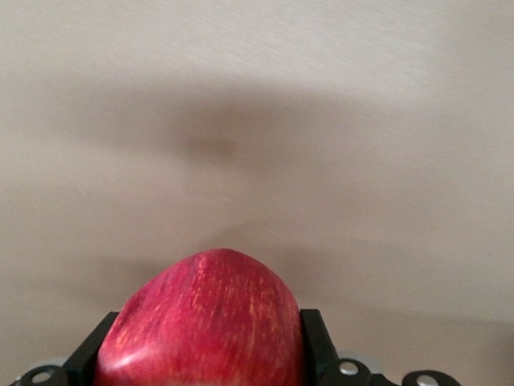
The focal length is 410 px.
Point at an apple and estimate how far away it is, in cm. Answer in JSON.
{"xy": [202, 347], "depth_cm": 9.8}
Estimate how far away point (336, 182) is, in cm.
20.0
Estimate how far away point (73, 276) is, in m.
0.215
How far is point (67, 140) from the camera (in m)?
0.197
